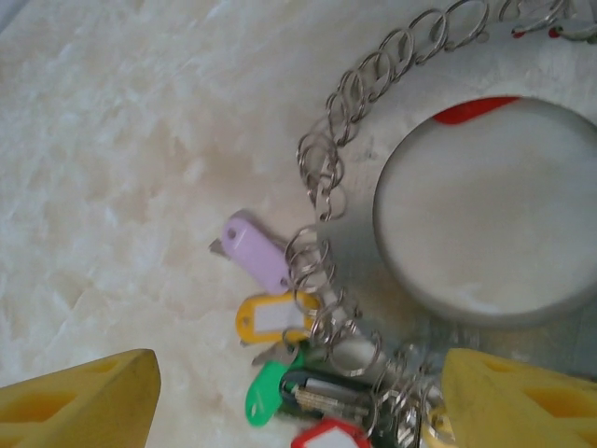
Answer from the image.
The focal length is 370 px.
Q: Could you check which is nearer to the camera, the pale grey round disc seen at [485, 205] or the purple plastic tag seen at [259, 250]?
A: pale grey round disc
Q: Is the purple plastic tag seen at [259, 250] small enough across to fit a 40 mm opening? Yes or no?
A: yes
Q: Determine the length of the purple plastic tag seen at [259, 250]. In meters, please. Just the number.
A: 0.047
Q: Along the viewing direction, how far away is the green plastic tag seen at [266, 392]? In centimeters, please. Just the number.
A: 17.6
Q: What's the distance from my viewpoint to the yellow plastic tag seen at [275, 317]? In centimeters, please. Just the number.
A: 18.3
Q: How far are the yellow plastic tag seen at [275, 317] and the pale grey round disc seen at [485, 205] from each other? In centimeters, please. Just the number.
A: 10.8
